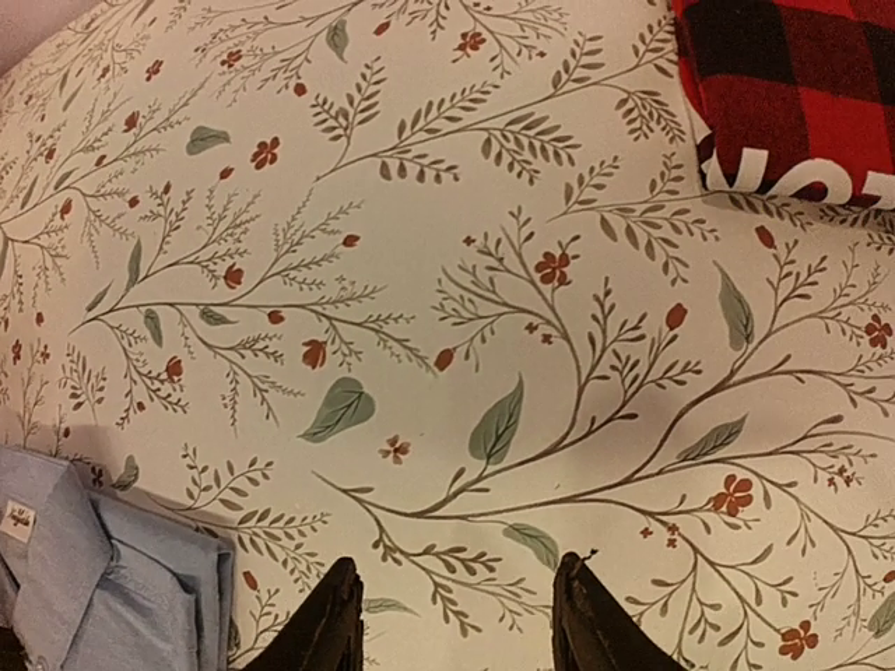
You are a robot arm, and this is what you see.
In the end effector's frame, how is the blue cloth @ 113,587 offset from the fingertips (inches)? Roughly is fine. left 6 / down 4 / forward 1
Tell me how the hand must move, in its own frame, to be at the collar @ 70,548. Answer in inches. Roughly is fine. left 7 / down 3 / forward 2
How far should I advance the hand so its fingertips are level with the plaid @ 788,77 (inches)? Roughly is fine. 3
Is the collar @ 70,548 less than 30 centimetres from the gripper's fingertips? Yep
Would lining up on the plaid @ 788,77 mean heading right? Yep
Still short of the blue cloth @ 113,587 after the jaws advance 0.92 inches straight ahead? Yep
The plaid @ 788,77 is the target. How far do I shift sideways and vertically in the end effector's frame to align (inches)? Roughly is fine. right 4 / up 5
